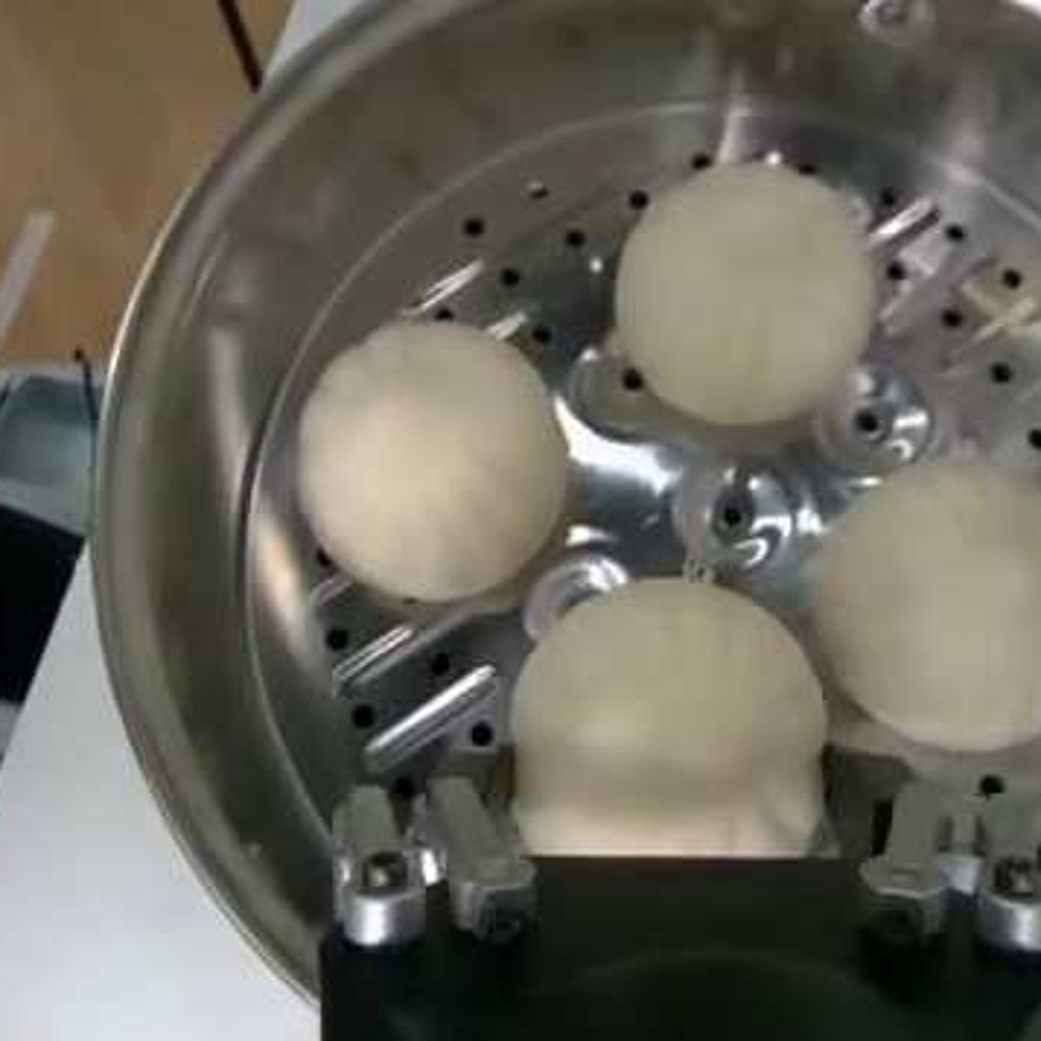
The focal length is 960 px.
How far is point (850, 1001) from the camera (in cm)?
13.0
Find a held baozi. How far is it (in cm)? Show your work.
Location: (669, 704)
Edge pixels: (511, 717), (826, 717)
Span in the image = 826 − 511 = 315 px
True span ≈ 7.9 cm
Depth = focal length × true span ÷ span in the image = 960 × 7.9 ÷ 315 = 24.1 cm
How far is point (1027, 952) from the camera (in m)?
0.142
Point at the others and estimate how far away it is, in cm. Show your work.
Location: (433, 459)
Edge pixels: (434, 322), (434, 602)
Span in the image = 602 − 322 = 280 px
True span ≈ 7.5 cm
Depth = focal length × true span ÷ span in the image = 960 × 7.5 ÷ 280 = 25.7 cm
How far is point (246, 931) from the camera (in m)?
0.182
